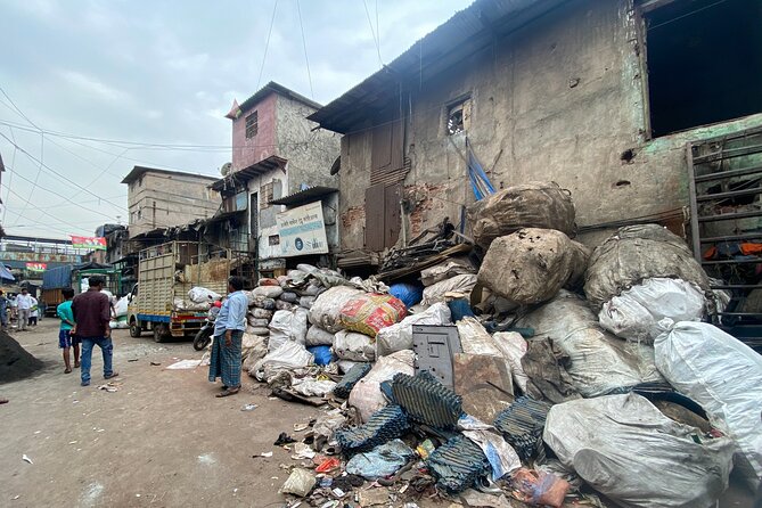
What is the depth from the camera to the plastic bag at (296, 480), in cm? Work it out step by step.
Opposite edges: (283, 483), (316, 483)
Real size across the line of sight ~ 21.5 cm
Size in pixels = 316 - 283 = 33 px
Focal length ~ 340 px
Distance = focal length * real size / size in pixels = 340 * 21.5 / 33 = 221.5 cm
